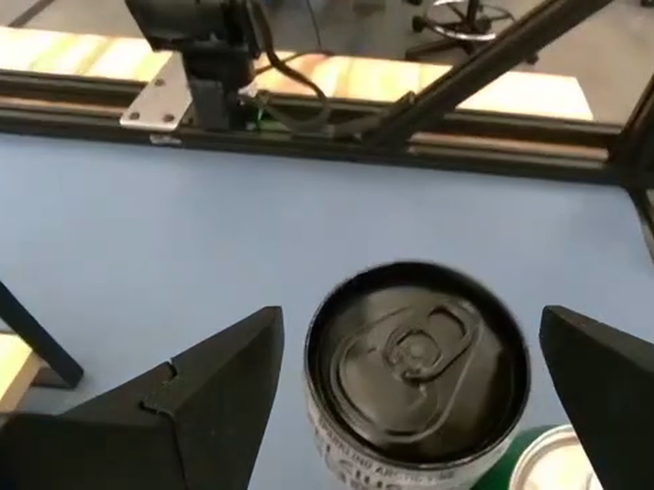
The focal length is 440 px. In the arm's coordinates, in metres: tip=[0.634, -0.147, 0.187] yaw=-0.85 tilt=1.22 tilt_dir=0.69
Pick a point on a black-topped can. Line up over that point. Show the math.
Black-topped can: pixel (416, 357)
Going straight down, the gripper lands at: (411, 333)
Error right in the image ≈ 0.002 m
Error up in the image ≈ -0.006 m
Image right, in the arm's axes = (cos(yaw), sin(yaw)) = (cos(-0.85), sin(-0.85)) = (0.660, -0.751)
Image up, in the arm's axes = (-sin(yaw), cos(yaw)) = (0.751, 0.660)
Move = error right × image right + error up × image up = 0.002 × (0.660, -0.751) + (-0.006) × (0.751, 0.660) = (-0.003, -0.005) m
Goal = tip + move = (0.634, -0.147) + (-0.003, -0.005) = (0.631, -0.152) m
Distance to move = √((-0.003)² + (-0.005)²) = 0.006 m
Lined up already (within 0.02 m)? 0.006 < 0.02, so yes
